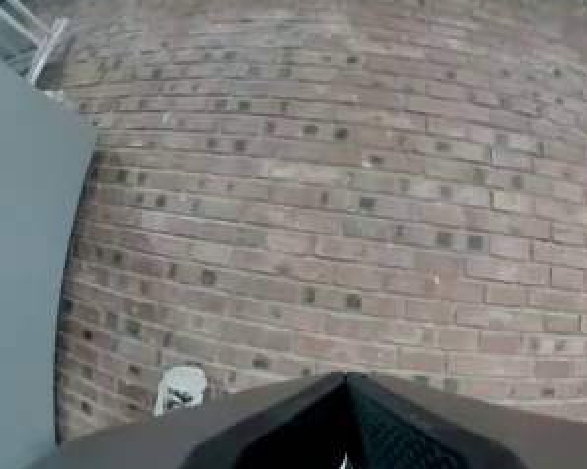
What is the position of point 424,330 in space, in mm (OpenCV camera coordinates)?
(295, 222, 619)

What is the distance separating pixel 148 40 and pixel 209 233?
2.500ft

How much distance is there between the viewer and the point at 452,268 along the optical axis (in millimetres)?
626

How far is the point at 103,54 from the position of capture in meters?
0.947

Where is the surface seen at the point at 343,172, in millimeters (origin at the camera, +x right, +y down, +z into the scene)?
(121, -152, 707)

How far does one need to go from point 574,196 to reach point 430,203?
424 mm

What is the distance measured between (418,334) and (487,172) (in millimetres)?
438

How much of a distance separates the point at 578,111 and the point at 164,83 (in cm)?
127.5

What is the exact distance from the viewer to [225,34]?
33.31 inches

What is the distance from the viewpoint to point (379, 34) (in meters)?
0.752

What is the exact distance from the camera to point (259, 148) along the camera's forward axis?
0.758 m

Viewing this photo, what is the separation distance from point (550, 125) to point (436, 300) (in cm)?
60.6

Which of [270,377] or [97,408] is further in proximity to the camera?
[97,408]

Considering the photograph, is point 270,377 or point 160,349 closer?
point 270,377

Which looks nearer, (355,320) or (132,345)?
(355,320)

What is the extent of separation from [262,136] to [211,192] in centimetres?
19.5

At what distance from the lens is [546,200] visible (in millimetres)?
598

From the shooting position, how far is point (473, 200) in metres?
0.638

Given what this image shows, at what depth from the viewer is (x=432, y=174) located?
0.666m

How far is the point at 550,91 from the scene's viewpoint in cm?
63.1

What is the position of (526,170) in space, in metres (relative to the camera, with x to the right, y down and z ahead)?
(0.599, -0.169, 0.619)
